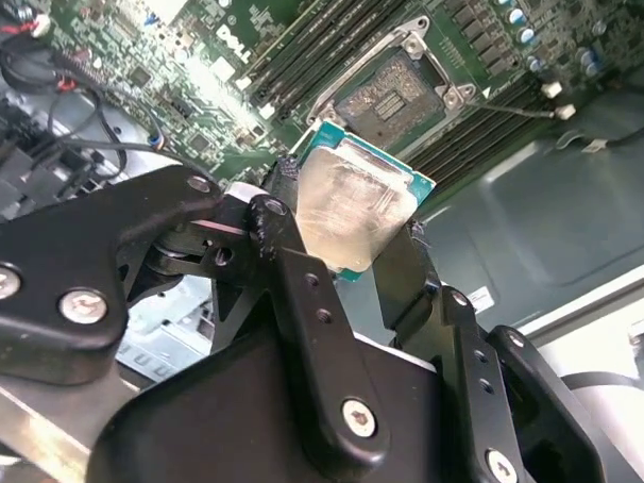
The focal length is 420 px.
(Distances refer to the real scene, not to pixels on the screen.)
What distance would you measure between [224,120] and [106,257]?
0.824ft

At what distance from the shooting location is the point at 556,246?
24.2 centimetres

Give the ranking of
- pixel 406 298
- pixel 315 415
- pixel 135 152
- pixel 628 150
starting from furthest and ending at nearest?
pixel 135 152, pixel 628 150, pixel 406 298, pixel 315 415

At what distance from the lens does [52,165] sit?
24.9 centimetres

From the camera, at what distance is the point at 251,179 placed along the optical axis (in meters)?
0.328

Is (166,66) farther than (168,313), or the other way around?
(168,313)

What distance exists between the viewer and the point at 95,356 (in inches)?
2.27

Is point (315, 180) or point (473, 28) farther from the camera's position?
point (473, 28)

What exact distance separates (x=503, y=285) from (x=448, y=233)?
0.073 metres

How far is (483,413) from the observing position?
77 mm

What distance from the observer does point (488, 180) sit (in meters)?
0.321

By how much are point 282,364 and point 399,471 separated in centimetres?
2.5

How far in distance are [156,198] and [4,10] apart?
0.271m

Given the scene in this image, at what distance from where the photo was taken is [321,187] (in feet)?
0.466

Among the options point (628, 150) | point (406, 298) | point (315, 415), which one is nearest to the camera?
point (315, 415)

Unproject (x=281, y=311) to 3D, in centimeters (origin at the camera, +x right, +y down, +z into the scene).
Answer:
(-0.8, 1.3, 8.0)

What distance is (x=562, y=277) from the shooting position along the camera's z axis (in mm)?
225

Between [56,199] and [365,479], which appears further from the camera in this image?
[56,199]

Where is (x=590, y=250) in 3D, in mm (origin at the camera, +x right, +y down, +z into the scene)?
(143, 5, 225)

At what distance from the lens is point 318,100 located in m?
0.292

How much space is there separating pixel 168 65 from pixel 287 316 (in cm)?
26.1

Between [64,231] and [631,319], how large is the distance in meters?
0.238

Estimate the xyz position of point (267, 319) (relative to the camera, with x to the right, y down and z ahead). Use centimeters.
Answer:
(-1.2, 1.7, 9.0)
